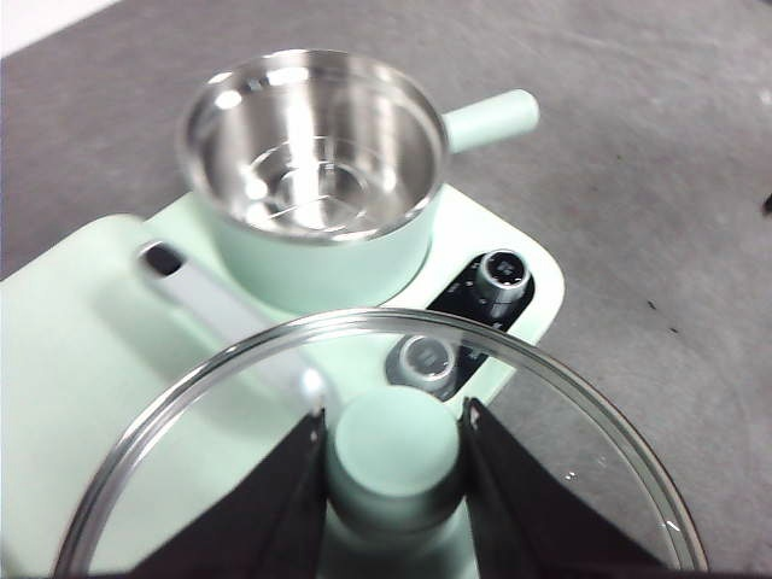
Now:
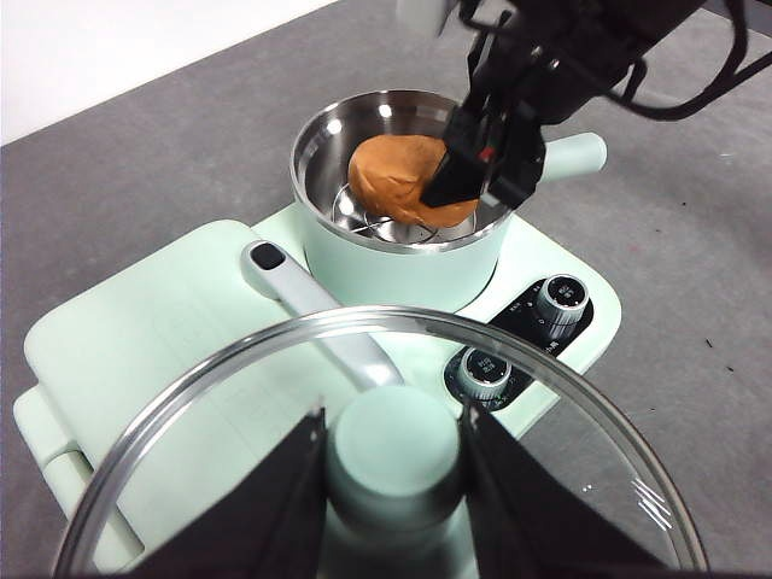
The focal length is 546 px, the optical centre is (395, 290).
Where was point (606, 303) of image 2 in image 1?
[548, 276]
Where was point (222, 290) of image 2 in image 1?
[116, 302]
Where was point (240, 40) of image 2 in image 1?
out of view
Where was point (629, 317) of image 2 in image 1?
[571, 285]
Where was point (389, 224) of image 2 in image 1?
[307, 207]
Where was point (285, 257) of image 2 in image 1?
[186, 257]
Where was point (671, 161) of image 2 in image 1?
[603, 111]
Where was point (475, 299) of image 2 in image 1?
[410, 284]
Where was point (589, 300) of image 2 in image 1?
[530, 275]
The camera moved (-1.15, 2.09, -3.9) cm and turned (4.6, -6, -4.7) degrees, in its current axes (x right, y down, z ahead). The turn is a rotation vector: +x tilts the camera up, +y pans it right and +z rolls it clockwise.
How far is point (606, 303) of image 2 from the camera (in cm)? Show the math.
Match in image 1: (548, 276)
Lens distortion: small
Corrected for the turn = (548, 276) rotated by (-4.6, 6, 4.7) degrees = (611, 336)
Disparity in y = 336 − 303 = 33 px
Pixels from centre = 336 − 290 = 46 px
Depth = (focal length × move down − pixels from centre × move ahead) / disparity = (546 × 2.09 − 46 × (-3.9)) / 33 = (1141.14 − (-179.4)) / 33 = 1320.54 / 33 = 40.0 cm
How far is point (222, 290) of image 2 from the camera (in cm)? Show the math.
Match in image 1: (116, 302)
Lens distortion: small
Corrected for the turn = (116, 302) rotated by (-4.6, 6, 4.7) degrees = (182, 325)
Disparity in x = 182 − 222 = -40 px
Pixels from centre = 182 − 395 = -213 px
Depth = (focal length × move right − pixels from centre × move ahead) / disparity = (546 × (-1.15) − (-213) × (-3.9)) / (-40) = (-627.9 − 830.7) / (-40) = -1458.6 / (-40) = 36.5 cm
